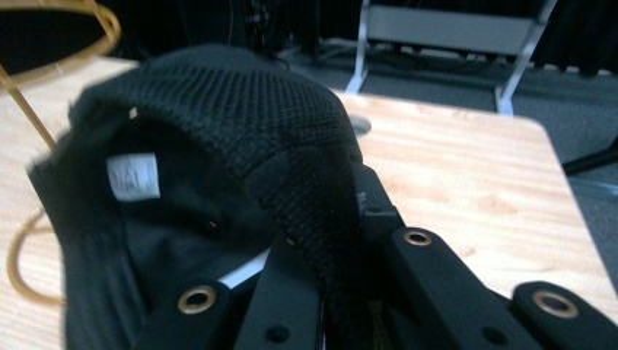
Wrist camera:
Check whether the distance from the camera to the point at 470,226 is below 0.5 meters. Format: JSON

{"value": true}

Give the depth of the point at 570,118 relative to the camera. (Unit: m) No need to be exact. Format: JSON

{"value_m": 1.5}

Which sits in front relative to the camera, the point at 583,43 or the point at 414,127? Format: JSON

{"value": "point at 414,127"}

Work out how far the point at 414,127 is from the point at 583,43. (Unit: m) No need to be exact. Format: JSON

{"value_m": 2.0}

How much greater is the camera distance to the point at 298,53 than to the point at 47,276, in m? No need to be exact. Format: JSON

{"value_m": 1.8}

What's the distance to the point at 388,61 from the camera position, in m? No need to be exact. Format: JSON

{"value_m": 1.9}

